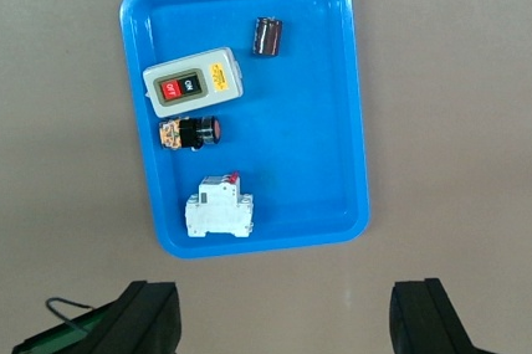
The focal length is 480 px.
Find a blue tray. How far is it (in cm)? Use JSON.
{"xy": [293, 138], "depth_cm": 60.3}
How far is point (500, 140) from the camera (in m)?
0.619
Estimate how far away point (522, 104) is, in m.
0.611
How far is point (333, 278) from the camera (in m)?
0.643
